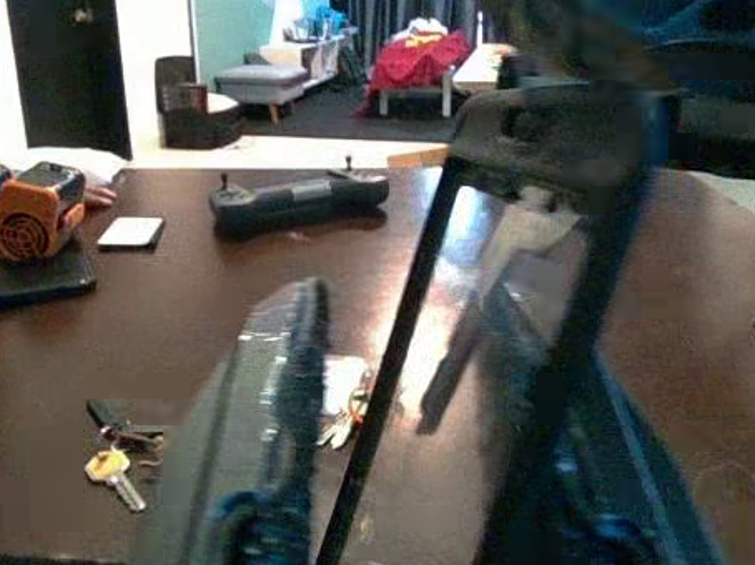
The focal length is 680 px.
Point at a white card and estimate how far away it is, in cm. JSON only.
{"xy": [132, 231], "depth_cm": 71.3}
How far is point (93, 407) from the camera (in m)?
0.414
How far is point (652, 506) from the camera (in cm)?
6.6
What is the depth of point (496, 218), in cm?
10.6
